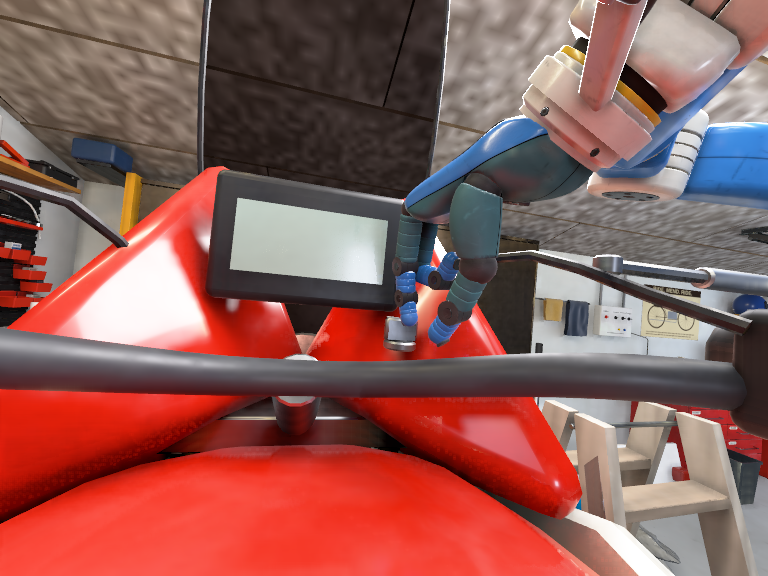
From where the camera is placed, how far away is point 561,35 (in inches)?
43.97

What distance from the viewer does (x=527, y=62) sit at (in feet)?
3.98

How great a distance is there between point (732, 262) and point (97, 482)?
187.74 inches

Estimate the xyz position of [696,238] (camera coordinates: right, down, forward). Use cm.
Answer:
(273.9, -43.4, 260.3)

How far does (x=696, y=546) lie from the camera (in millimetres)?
1869

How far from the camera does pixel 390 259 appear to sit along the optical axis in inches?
10.99

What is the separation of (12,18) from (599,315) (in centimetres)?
420.9

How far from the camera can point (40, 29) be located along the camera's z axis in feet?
3.76

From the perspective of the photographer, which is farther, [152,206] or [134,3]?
[152,206]

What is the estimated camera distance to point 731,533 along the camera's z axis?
2.002 feet

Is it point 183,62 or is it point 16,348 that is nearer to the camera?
point 16,348

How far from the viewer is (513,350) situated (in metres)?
2.42

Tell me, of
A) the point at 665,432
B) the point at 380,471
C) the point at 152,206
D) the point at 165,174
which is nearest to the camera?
the point at 380,471

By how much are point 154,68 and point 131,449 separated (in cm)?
173.0

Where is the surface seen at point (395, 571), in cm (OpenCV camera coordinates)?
(0.3, 8.6, 9.0)

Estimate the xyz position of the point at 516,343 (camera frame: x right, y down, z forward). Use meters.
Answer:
(1.081, 0.453, 2.422)

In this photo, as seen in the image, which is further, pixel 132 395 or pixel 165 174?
pixel 165 174

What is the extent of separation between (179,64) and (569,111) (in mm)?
1715

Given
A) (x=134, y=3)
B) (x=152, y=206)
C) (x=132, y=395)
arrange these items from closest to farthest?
1. (x=132, y=395)
2. (x=134, y=3)
3. (x=152, y=206)

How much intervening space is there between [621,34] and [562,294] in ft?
10.91

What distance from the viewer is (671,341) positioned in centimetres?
326.8

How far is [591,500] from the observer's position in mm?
570

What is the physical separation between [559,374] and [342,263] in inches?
7.24
